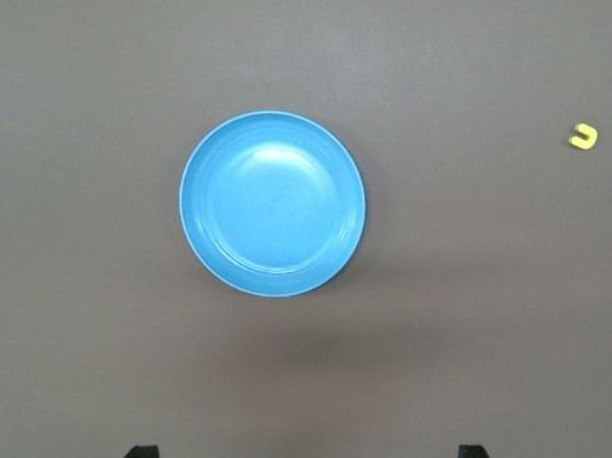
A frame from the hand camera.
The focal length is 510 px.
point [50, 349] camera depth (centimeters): 61.3
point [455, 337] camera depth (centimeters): 56.9
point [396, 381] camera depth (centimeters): 58.3
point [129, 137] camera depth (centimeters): 56.6
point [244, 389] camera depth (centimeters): 60.0
